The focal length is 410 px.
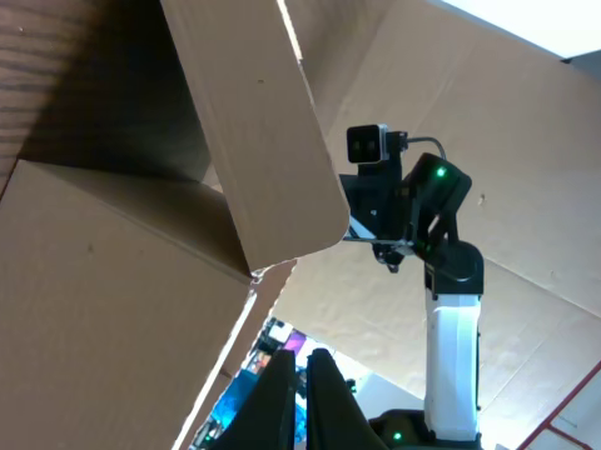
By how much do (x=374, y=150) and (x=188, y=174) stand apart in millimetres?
209

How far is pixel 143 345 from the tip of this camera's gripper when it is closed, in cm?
7.1

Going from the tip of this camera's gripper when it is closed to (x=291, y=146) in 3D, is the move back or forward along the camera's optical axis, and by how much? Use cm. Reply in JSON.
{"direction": "forward", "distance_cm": 3.5}

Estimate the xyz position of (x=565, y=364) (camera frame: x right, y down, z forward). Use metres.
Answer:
(0.596, 0.314, 0.907)

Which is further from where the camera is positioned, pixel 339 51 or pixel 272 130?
pixel 339 51

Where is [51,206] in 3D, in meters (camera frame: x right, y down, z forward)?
(-0.090, -0.007, 0.145)

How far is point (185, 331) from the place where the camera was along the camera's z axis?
0.139 m

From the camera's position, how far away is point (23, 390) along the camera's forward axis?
14.9 cm

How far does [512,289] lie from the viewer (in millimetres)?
892

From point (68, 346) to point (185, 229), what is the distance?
2.32 inches

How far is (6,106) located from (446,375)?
51.1cm

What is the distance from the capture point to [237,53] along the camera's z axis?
0.427ft

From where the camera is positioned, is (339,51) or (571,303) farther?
(571,303)

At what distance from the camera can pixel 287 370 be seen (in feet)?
0.261

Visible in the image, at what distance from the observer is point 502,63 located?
2.620 feet

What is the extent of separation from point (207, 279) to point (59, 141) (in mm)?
89

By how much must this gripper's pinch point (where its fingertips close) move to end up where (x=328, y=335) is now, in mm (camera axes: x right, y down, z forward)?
(72, 247, 936)

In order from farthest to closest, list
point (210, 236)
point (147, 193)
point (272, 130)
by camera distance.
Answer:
1. point (147, 193)
2. point (210, 236)
3. point (272, 130)

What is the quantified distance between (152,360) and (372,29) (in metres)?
0.812

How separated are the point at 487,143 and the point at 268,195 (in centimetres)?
82.4

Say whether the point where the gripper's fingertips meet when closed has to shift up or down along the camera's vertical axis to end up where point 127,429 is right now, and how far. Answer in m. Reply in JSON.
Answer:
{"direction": "down", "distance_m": 0.039}

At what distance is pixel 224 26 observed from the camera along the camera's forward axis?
13.0 centimetres

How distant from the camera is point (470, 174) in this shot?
2.817 ft

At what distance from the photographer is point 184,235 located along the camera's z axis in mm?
149

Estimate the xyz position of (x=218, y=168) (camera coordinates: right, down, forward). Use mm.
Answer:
(-27, -19, 134)

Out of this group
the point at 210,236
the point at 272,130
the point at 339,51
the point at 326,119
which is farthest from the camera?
the point at 326,119
